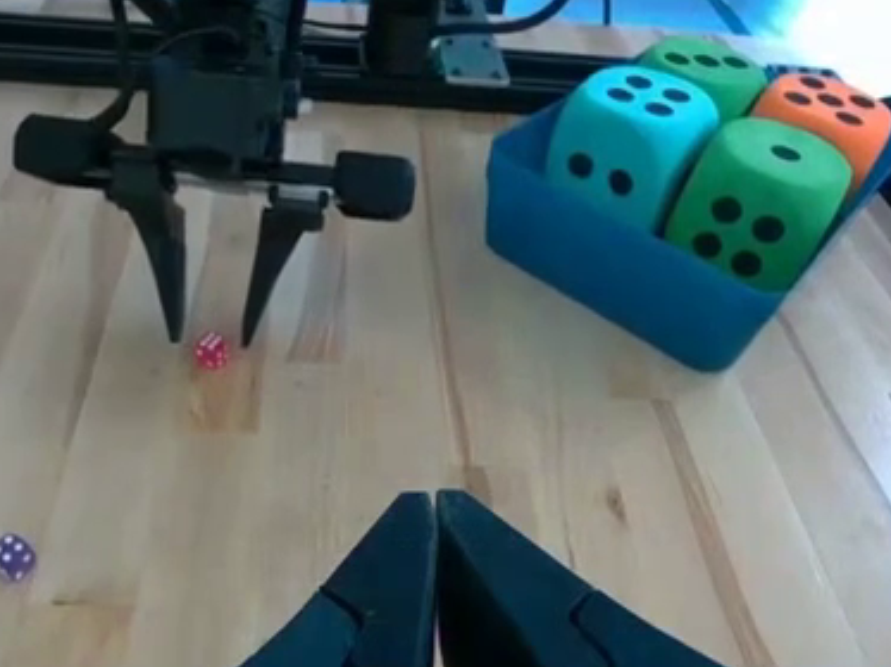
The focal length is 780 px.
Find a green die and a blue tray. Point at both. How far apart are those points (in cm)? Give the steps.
Green die: pixel (763, 194), depth ≈ 42.6 cm
Blue tray: pixel (634, 277), depth ≈ 42.7 cm
Difference across the image ≈ 8.5 cm
Depth difference = 42.7 − 42.6 = 0.1 cm
Total distance = √(difference across the image² + depth difference²) = √(8.5² + 0.1²) = 8.5 cm
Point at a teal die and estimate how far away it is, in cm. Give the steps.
Location: (634, 125)
Edge pixels: (568, 102), (685, 170)
Size in the image = √((685 − 568)² + (170 − 102)²) = 135 px
Physical size ≈ 8.0 cm
Distance from the camera = focal length × physical size ÷ size in the image = 780 × 8.0 ÷ 135 = 46.2 cm
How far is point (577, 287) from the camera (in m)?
0.458
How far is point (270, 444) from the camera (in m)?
0.375
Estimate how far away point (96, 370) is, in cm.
39.7
